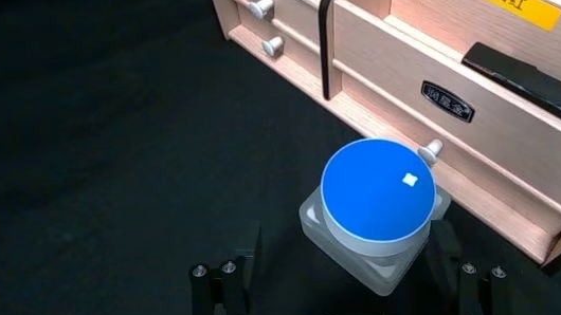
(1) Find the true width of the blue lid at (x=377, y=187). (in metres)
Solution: The true width of the blue lid at (x=377, y=187) is 0.053 metres.
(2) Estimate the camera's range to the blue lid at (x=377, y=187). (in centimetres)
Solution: The distance from the camera to the blue lid at (x=377, y=187) is 19.5 centimetres.
